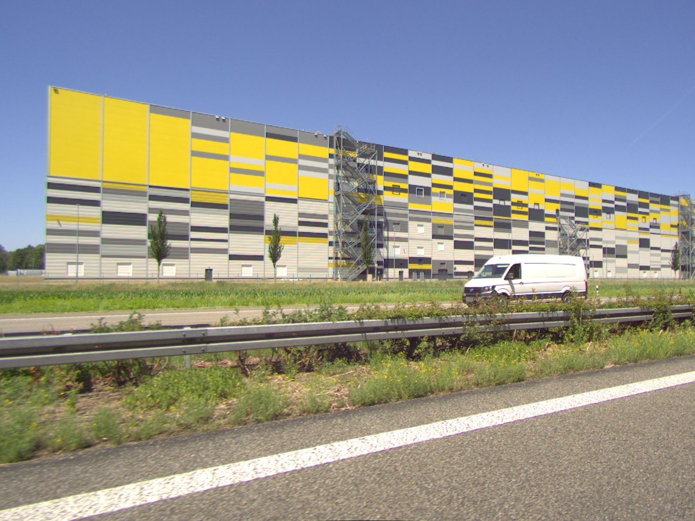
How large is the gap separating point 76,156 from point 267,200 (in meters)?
29.7

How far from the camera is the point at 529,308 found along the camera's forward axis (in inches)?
315

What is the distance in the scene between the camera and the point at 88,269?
222 feet

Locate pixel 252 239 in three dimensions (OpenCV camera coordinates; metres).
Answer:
(-17.27, -3.74, 78.96)

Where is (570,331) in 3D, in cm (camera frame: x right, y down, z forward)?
(426, 130, 792)

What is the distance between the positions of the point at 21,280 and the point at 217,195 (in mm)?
33151

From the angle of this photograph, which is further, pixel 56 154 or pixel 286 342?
pixel 56 154

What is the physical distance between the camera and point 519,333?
9104 millimetres

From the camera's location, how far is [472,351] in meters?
5.80

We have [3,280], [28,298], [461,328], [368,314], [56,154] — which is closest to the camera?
[368,314]

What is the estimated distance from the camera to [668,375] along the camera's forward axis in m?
5.69

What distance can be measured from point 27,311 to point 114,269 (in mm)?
55705

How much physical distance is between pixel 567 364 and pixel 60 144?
78.1 m

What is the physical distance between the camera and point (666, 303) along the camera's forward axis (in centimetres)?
988

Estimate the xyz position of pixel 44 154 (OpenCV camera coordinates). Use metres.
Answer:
(-44.60, -14.99, 65.69)

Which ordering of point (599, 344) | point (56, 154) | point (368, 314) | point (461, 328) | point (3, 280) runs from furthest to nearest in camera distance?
point (56, 154) > point (3, 280) > point (599, 344) > point (461, 328) > point (368, 314)

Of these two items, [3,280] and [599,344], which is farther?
[3,280]

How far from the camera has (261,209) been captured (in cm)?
7969

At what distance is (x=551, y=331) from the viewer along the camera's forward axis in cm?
861

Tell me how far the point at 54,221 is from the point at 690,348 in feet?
252

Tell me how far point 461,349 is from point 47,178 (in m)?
75.6

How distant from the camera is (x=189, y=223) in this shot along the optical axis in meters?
74.3

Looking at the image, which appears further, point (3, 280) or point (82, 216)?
point (82, 216)
